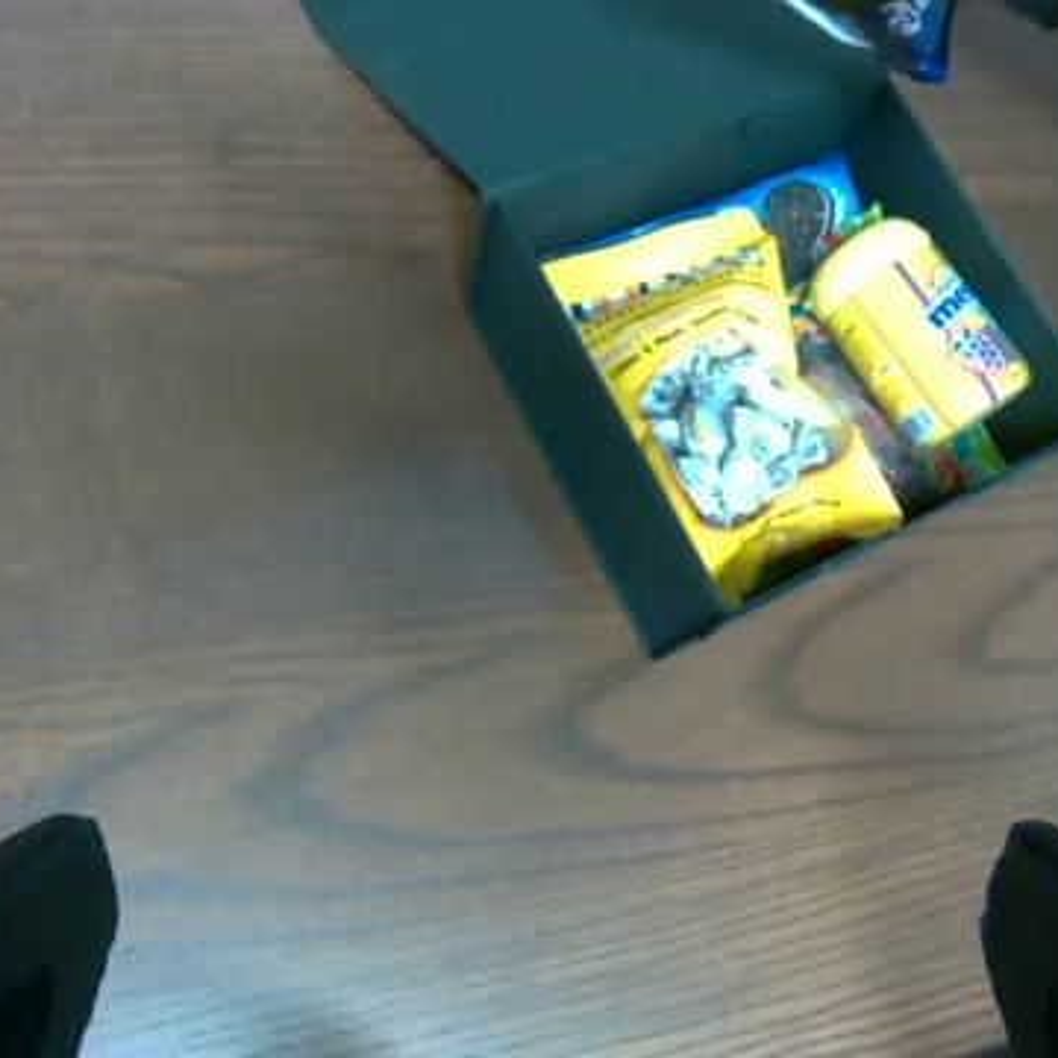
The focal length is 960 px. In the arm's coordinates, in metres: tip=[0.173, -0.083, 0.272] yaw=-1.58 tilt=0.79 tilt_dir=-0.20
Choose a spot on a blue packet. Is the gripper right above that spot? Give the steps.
Blue packet: pixel (806, 204)
Where the gripper would land: (391, 848)
Offset right in the picture ≈ 0.169 m
Offset up in the picture ≈ 0.283 m
Picture right, in the arm's axes = (cos(yaw), sin(yaw)) = (cos(-1.58), sin(-1.58)) = (-0.009, -1.000)
Picture up, in the arm's axes = (-sin(yaw), cos(yaw)) = (1.000, -0.009)
Move = offset right × picture right + offset up × picture up = 0.169 × (-0.009, -1.000) + 0.283 × (1.000, -0.009) = (0.281, -0.172) m
New position = tip + move = (0.173, -0.083) + (0.281, -0.172) = (0.454, -0.255) m
Length of the move = √(0.281² + (-0.172)²) = 0.329 m
Lined up (within 0.02 m)? 0.329 ≥ 0.02, so no
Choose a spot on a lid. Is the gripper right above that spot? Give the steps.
Lid: pixel (539, 86)
Where the gripper would land: (391, 848)
Offset right in the picture ≈ 0.050 m
Offset up in the picture ≈ 0.356 m
Picture right, in the arm's axes = (cos(yaw), sin(yaw)) = (cos(-1.58), sin(-1.58)) = (-0.009, -1.000)
Picture up, in the arm's axes = (-sin(yaw), cos(yaw)) = (1.000, -0.009)
Move = offset right × picture right + offset up × picture up = 0.050 × (-0.009, -1.000) + 0.356 × (1.000, -0.009) = (0.356, -0.053) m
New position = tip + move = (0.173, -0.083) + (0.356, -0.053) = (0.529, -0.136) m
Length of the move = √(0.356² + (-0.053)²) = 0.360 m
Lined up (within 0.02 m)? 0.360 ≥ 0.02, so no
